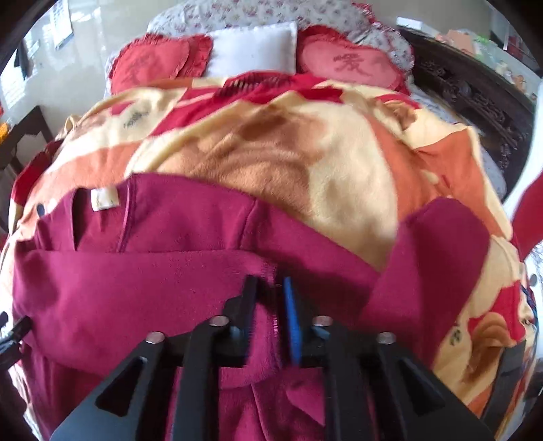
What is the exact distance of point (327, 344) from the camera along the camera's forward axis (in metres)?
0.067

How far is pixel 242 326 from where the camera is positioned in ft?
0.258

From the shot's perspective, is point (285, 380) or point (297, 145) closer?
point (285, 380)

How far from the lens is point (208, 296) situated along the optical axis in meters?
0.118

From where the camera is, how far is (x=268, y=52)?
46.2cm

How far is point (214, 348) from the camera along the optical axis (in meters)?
0.067

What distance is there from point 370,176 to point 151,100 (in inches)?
14.91

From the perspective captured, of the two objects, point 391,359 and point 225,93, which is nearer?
point 391,359

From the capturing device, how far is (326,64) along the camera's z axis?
0.501 meters

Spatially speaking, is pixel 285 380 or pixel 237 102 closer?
pixel 285 380

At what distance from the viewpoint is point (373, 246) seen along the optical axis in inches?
5.91

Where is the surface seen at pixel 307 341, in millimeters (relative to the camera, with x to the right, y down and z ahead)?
(14, 44, 72)

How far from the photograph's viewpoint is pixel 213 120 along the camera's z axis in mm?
186

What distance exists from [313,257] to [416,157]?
0.298 m

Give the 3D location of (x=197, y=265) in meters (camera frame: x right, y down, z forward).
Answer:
(-0.048, 0.024, 0.126)

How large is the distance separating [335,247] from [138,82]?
0.711 meters

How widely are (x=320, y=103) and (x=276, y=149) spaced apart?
4.87 inches

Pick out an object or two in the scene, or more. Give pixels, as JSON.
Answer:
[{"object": "white pillow", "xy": [255, 48]}, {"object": "sleeve", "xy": [434, 258]}]
